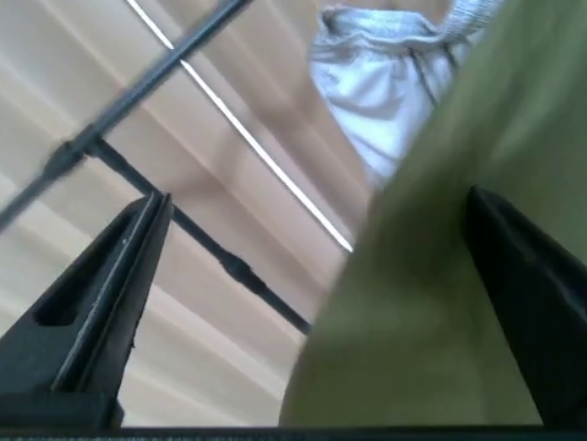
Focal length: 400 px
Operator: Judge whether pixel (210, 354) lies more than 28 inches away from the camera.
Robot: yes
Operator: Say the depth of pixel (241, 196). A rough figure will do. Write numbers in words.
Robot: thirty-seven inches
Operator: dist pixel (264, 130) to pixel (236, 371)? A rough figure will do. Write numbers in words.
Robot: thirty inches
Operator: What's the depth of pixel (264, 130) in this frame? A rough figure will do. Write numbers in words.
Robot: thirty-two inches
